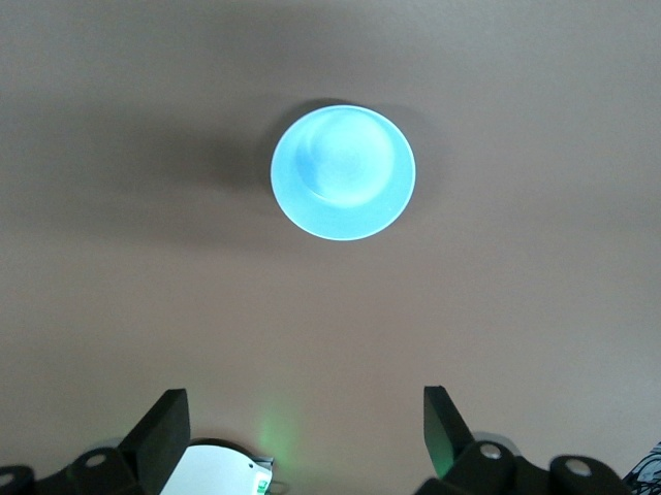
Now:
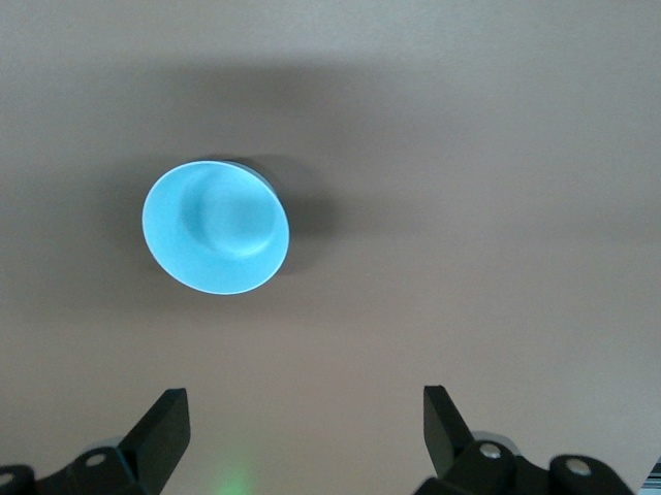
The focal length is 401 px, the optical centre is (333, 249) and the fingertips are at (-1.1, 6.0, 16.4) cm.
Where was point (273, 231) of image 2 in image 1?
[384, 183]
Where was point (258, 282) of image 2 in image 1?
[370, 231]
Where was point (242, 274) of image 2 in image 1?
[350, 222]
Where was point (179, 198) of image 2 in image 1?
[300, 139]
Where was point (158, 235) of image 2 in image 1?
[279, 173]
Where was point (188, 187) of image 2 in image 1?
[310, 129]
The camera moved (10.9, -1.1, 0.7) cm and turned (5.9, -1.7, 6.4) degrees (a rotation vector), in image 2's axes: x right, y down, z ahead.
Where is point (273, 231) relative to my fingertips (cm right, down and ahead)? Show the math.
Same point in image 1: (384, 183)
Lens distortion: small
Without the rotation = (384, 183) rotated by (-5.9, 1.7, -6.4) degrees = (390, 219)
Parallax in x = 390 - 273 = 117 px
Pixels from centre = 390 - 333 = 57 px
Depth = (focal length * move right - pixels from centre * move ahead) / parallax = (401 * 10.9 - 57 * 0.7) / 117 = (4370.9 - 39.9) / 117 = 4331 / 117 = 37.0 cm
Right of the camera = (x - centre x) * depth / focal length = (273 - 333) * 37.0 / 401 = -5.5 cm
Down from the camera = (y - centre y) * depth / focal length = (231 - 249) * 37.0 / 401 = -1.7 cm
From the fingertips = (right, down, depth) - fingertips = (-5.5, -1.7, 37.0) - (-1.1, 6.0, 16.4) = (-4.4, -7.7, 20.6) cm
Between the fingers? no
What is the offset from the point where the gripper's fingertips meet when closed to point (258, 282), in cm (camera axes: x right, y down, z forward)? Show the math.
Same point in image 1: (370, 231)
Lens distortion: small
Without the rotation = (370, 231) rotated by (-5.9, 1.7, -6.4) degrees = (382, 268)
Parallax in x = 382 - 258 = 124 px
Pixels from centre = 382 - 333 = 49 px
Depth = (focal length * move right - pixels from centre * move ahead) / parallax = (401 * 10.9 - 49 * 0.7) / 124 = (4370.9 - 34.3) / 124 = 4336.6 / 124 = 35.0 cm
Right of the camera = (x - centre x) * depth / focal length = (258 - 333) * 35.0 / 401 = -6.5 cm
Down from the camera = (y - centre y) * depth / focal length = (282 - 249) * 35.0 / 401 = 2.9 cm
From the fingertips = (right, down, depth) - fingertips = (-6.5, 2.9, 35.0) - (-1.1, 6.0, 16.4) = (-5.4, -3.1, 18.6) cm
Between the fingers? no
